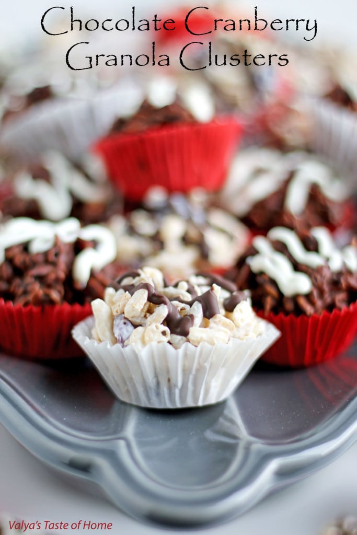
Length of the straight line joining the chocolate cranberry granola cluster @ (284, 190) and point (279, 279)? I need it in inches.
Around 2.8 inches
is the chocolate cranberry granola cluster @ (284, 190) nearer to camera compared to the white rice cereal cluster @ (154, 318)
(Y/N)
N
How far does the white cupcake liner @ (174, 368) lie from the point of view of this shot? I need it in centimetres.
Around 23.8 centimetres
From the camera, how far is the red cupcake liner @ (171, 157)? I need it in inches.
Around 12.5 inches
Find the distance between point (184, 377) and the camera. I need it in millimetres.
Around 241 millimetres
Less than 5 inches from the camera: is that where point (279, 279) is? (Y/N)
N
